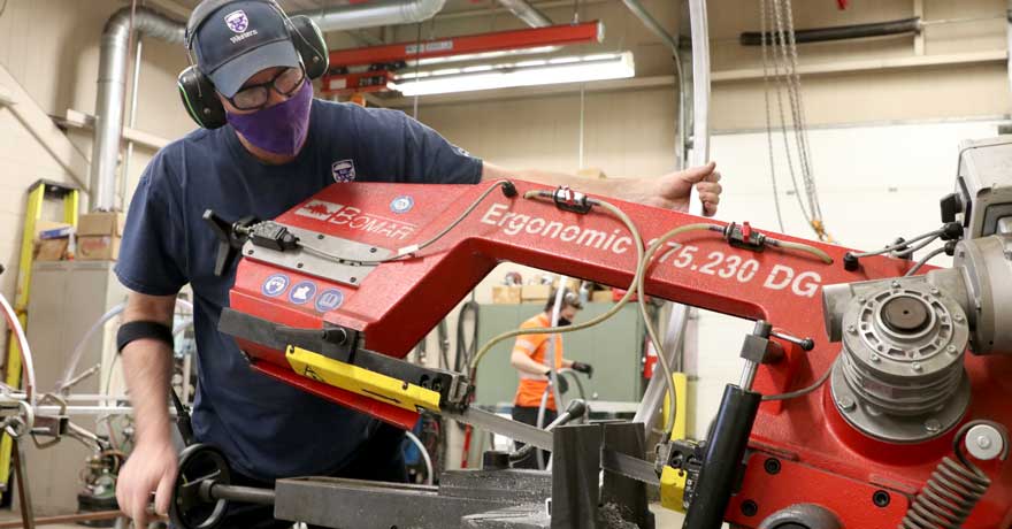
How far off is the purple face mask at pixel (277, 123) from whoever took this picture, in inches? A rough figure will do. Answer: Maybe 101 in.
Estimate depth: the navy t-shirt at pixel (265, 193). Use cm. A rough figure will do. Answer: Its depth is about 262 cm.
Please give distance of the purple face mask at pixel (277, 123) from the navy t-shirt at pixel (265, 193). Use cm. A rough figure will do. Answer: Roughly 14 cm.
